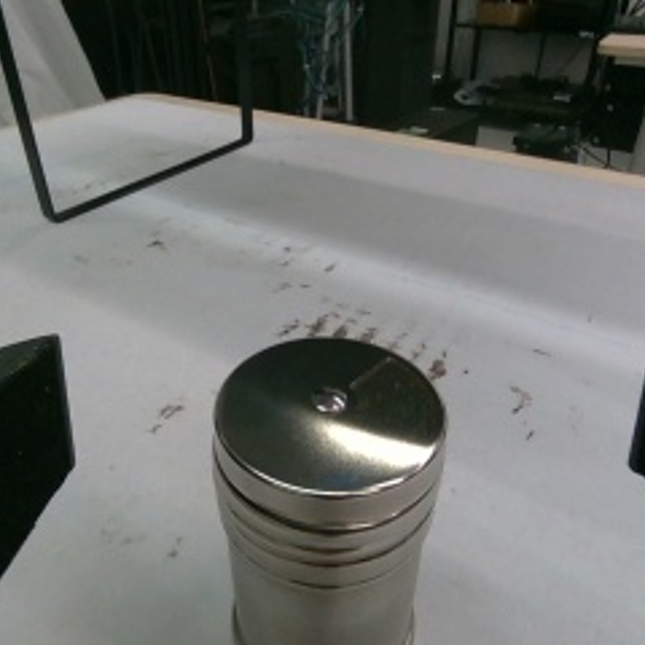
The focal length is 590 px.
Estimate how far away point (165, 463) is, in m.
0.195
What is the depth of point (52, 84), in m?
1.758
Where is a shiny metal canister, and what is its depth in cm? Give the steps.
Position in the image: (329, 444)
Opposite edges: (219, 491), (436, 491)
Apparent size = 436 - 219 = 217 px
Real size ≈ 3.6 cm
Distance = focal length * real size / apparent size = 590 * 3.6 / 217 = 9.8 cm
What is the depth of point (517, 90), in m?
2.849
